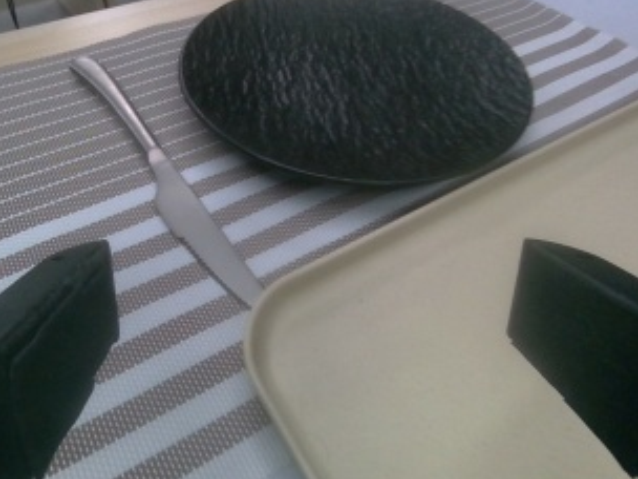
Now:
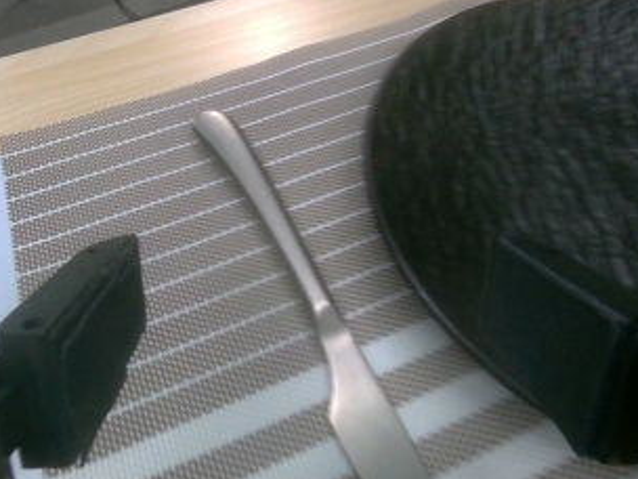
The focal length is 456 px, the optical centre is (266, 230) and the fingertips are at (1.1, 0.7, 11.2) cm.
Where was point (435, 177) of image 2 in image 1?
[229, 77]
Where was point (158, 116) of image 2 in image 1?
[46, 67]
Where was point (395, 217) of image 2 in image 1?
[195, 92]
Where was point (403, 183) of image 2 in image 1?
[205, 78]
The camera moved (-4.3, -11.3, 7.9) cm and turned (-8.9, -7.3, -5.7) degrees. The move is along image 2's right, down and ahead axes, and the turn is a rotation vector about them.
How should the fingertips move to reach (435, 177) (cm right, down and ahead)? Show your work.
In image 1: (229, 77)
Lens distortion: small
With the camera's turn undone = (229, 77) rotated by (8.9, 7.3, 5.7) degrees = (307, -7)
Parallax in y = -7 - 177 = -184 px
Pixels from centre = -7 - 230 = -237 px
Depth = (focal length * move down - pixels from centre * move ahead) / parallax = (456 * (-11.3) - (-237) * 7.9) / (-184) = (-5152.8 - (-1872.3)) / (-184) = -3280.5 / (-184) = 17.8 cm
Right of the camera = (x - centre x) * depth / focal length = (435 - 266) * 17.8 / 456 = 6.6 cm
Down from the camera = (y - centre y) * depth / focal length = (177 - 230) * 17.8 / 456 = -2.1 cm
From the fingertips = (right, down, depth) - fingertips = (6.6, -2.1, 17.8) - (1.1, 0.7, 11.2) = (5.5, -2.8, 6.6) cm
If I closed now, would that point be between the fingertips? no
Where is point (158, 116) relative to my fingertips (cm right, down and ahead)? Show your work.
In image 1: (46, 67)
Lens distortion: small
With the camera's turn undone = (46, 67) rotated by (8.9, 7.3, 5.7) degrees = (122, -27)
Parallax in y = -27 - 116 = -143 px
Pixels from centre = -27 - 230 = -257 px
Depth = (focal length * move down - pixels from centre * move ahead) / parallax = (456 * (-11.3) - (-257) * 7.9) / (-143) = (-5152.8 - (-2030.3)) / (-143) = -3122.5 / (-143) = 21.8 cm
Right of the camera = (x - centre x) * depth / focal length = (158 - 266) * 21.8 / 456 = -5.2 cm
Down from the camera = (y - centre y) * depth / focal length = (116 - 230) * 21.8 / 456 = -5.5 cm
From the fingertips = (right, down, depth) - fingertips = (-5.2, -5.5, 21.8) - (1.1, 0.7, 11.2) = (-6.3, -6.2, 10.6) cm
If I closed now, would that point be between the fingertips? no
